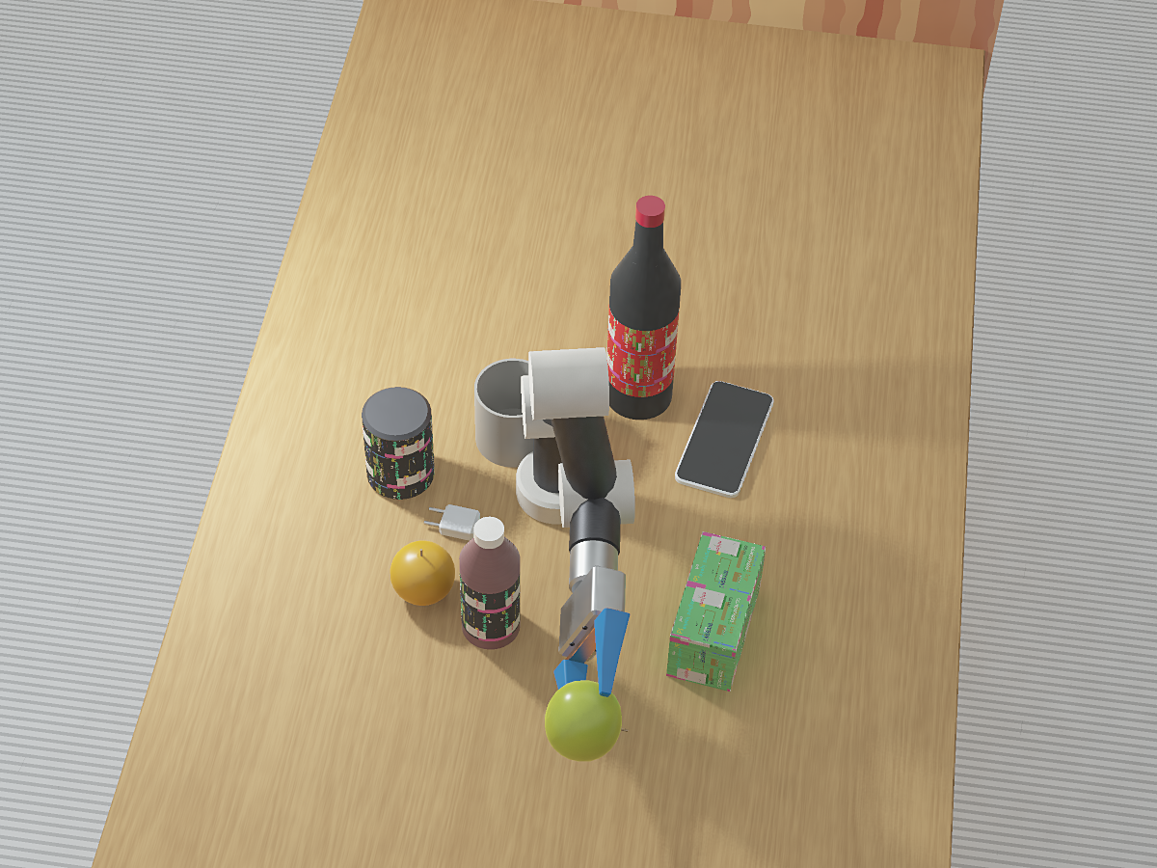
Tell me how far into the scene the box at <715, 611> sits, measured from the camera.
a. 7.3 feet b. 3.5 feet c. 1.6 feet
a
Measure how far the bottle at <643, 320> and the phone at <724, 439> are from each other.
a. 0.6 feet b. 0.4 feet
a
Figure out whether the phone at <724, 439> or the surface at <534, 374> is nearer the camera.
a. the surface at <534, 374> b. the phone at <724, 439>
a
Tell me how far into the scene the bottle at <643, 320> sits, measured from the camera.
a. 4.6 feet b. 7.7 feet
b
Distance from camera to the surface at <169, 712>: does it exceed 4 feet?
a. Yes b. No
a
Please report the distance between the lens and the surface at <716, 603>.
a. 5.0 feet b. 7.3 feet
b
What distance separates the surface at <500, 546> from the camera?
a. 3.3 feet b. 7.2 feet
b
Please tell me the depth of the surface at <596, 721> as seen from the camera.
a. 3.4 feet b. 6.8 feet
b
